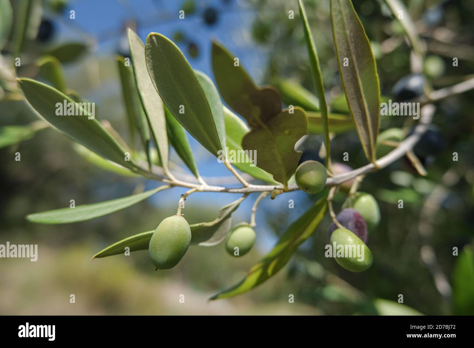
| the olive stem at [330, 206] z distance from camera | 16.6 centimetres |
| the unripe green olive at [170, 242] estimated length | 1.9 centimetres |
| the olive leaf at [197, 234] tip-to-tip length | 6.4 centimetres |
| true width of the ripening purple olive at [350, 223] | 1.5 centimetres |
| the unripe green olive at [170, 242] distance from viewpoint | 13.4 centimetres |
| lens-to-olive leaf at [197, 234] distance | 16.7 centimetres |
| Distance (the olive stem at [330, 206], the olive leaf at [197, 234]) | 5.4 centimetres |
